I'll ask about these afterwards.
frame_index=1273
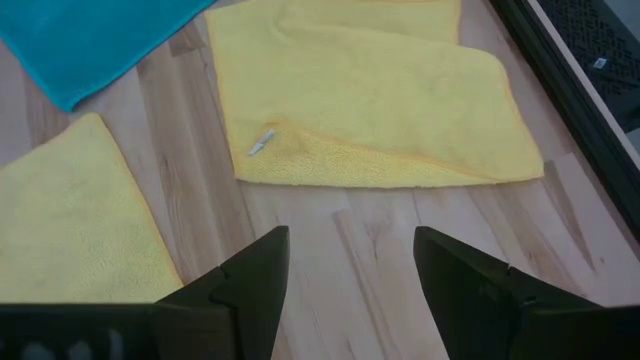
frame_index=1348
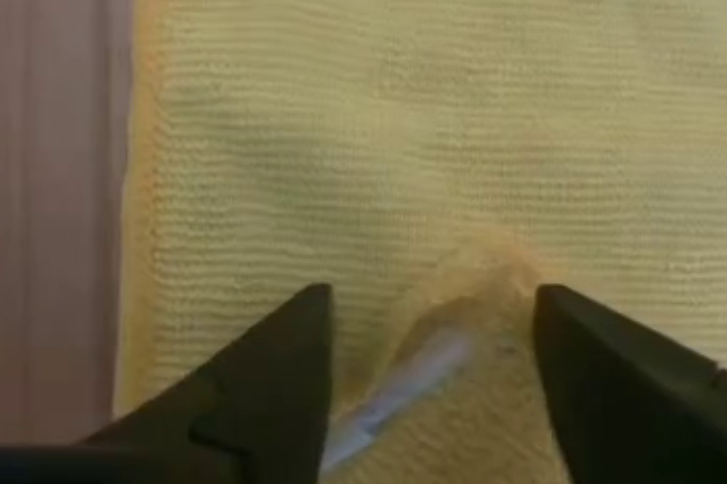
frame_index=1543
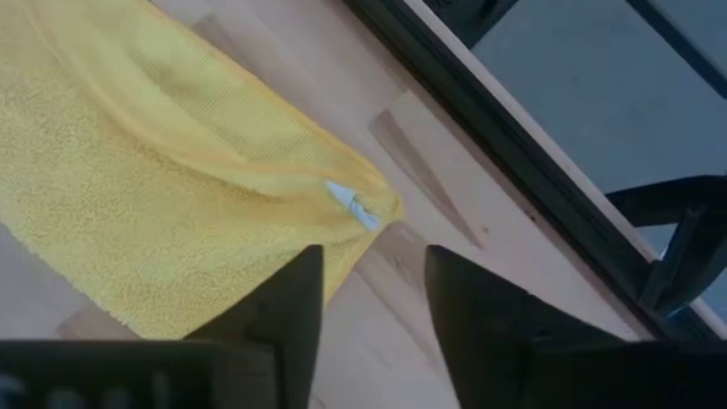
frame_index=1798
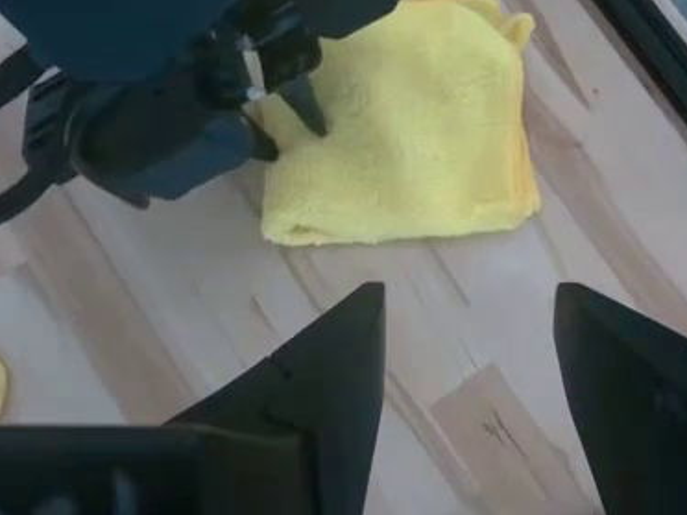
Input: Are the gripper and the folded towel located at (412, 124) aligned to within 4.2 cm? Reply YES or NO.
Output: YES.
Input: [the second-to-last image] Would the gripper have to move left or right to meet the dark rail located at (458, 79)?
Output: Right.
